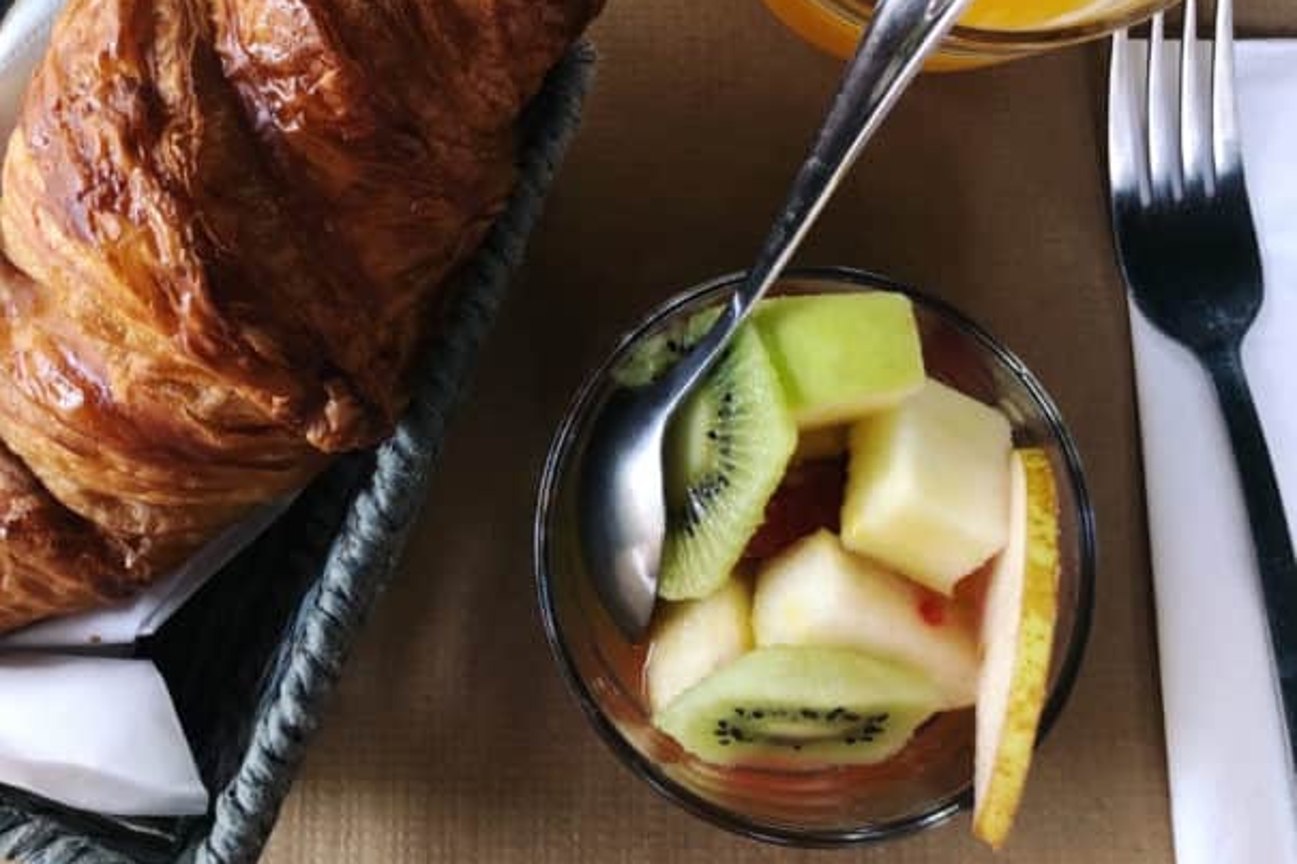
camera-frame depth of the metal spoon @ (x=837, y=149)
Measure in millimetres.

Approx. 349 mm.

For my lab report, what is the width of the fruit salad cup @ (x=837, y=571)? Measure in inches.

Approx. 3.3 in.

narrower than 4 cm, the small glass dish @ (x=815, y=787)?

Nope.

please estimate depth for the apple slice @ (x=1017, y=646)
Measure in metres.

Approx. 0.353 m.

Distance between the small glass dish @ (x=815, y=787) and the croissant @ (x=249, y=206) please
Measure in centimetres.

Approx. 12.7 cm.

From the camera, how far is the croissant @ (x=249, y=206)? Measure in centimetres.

Approx. 33.7 cm.

